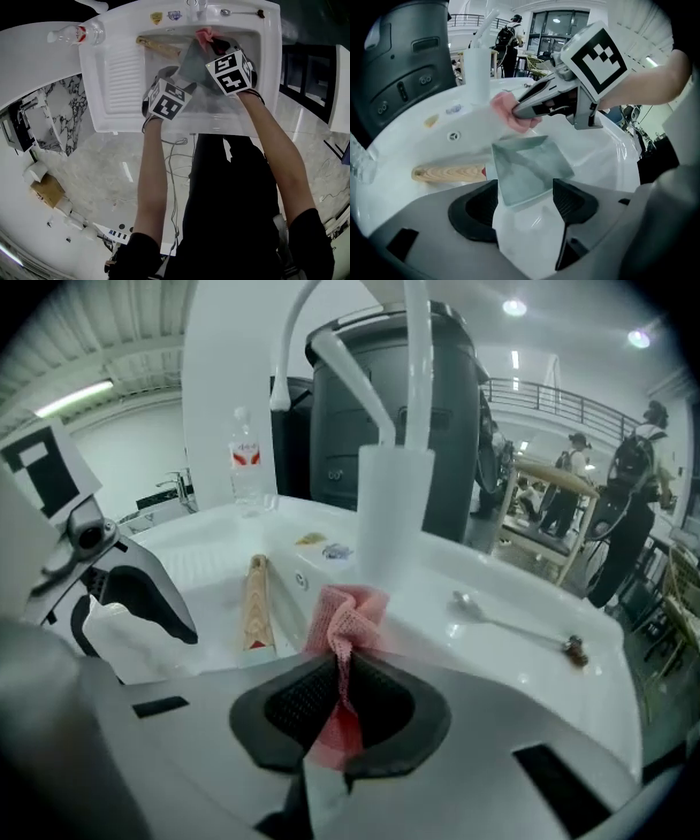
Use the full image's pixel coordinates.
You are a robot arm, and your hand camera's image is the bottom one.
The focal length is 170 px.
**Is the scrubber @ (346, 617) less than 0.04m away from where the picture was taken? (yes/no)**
No

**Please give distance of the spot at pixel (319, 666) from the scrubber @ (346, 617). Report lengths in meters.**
~0.034m

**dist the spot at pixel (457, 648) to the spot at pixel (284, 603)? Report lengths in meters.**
~0.246m

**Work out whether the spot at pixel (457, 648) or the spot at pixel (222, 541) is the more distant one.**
The spot at pixel (222, 541)

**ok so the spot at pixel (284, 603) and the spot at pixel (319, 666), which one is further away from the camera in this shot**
The spot at pixel (284, 603)

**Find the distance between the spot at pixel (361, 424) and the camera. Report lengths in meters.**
~0.420m

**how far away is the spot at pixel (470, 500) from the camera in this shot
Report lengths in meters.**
~0.427m

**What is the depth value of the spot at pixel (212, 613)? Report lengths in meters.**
~0.228m

